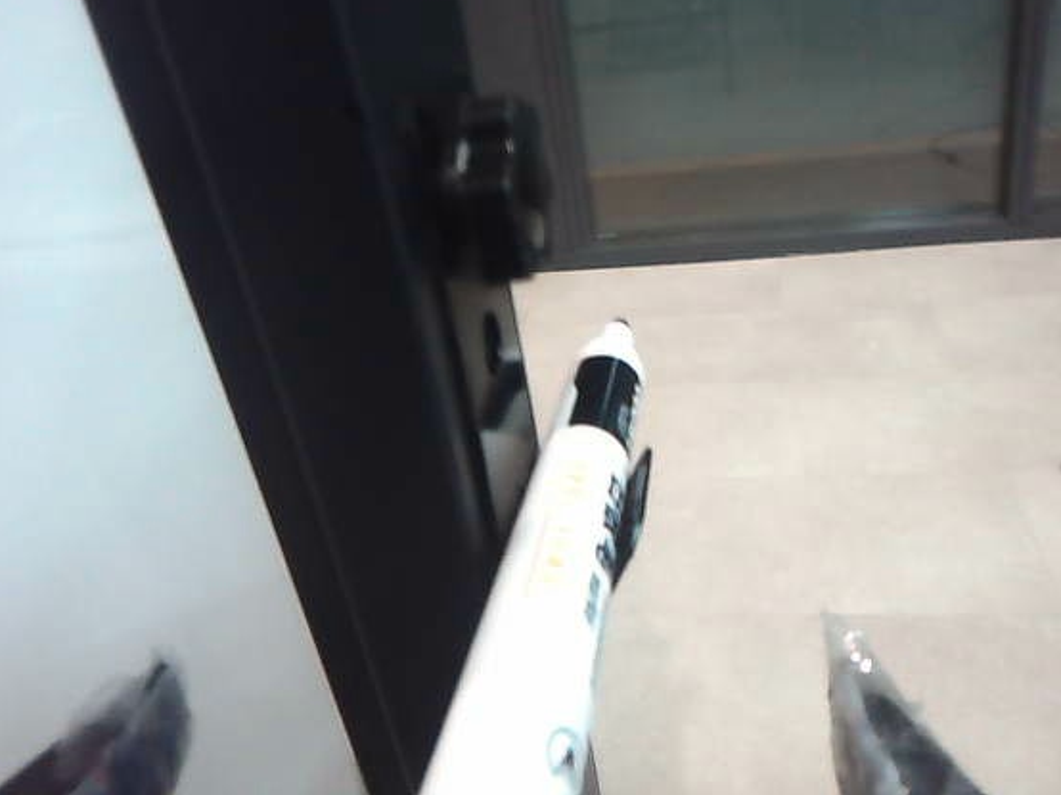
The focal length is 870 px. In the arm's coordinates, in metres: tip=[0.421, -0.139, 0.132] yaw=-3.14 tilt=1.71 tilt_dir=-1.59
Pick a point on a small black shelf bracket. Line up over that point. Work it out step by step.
Small black shelf bracket: at (632, 495)
Spot straight below the gripper: (504, 673)
Gap right in the picture ≈ 0.015 m
Gap up in the picture ≈ 0.035 m
Picture right, in the arm's axes = (cos(yaw), sin(yaw)) = (cos(-3.14), sin(-3.14)) = (-1.000, -0.002)
Picture up, in the arm's axes = (-sin(yaw), cos(yaw)) = (0.002, -1.000)
Move = gap right × picture right + gap up × picture up = 0.015 × (-1.000, -0.002) + 0.035 × (0.002, -1.000) = (-0.015, -0.035) m
Goal = tip + move = (0.421, -0.139) + (-0.015, -0.035) = (0.406, -0.174) m
Distance to move = √((-0.015)² + (-0.035)²) = 0.038 m
Lined up to begin with (within 0.02 m)? 0.038 ≥ 0.02, so no
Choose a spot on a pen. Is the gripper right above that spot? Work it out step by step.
Pen: at (579, 491)
Spot straight below the gripper: (504, 673)
Gap right in the picture ≈ 0.008 m
Gap up in the picture ≈ 0.030 m
Picture right, in the arm's axes = (cos(yaw), sin(yaw)) = (cos(-3.14), sin(-3.14)) = (-1.000, -0.002)
Picture up, in the arm's axes = (-sin(yaw), cos(yaw)) = (0.002, -1.000)
Move = gap right × picture right + gap up × picture up = 0.008 × (-1.000, -0.002) + 0.030 × (0.002, -1.000) = (-0.008, -0.030) m
Goal = tip + move = (0.421, -0.139) + (-0.008, -0.030) = (0.413, -0.169) m
Distance to move = √((-0.008)² + (-0.030)²) = 0.031 m
Lined up (within 0.02 m)? 0.031 ≥ 0.02, so no
